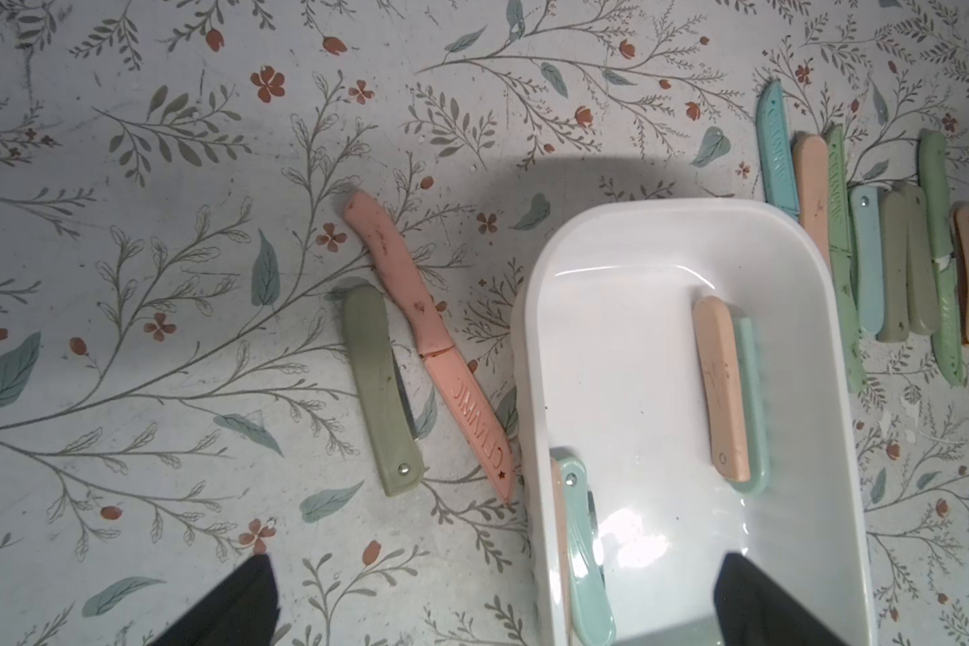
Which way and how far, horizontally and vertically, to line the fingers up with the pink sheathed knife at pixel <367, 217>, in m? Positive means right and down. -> (-0.064, -0.029)
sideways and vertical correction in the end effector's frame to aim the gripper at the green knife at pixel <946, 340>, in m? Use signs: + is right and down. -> (+0.329, +0.071)
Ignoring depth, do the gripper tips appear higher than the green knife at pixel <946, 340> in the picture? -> no
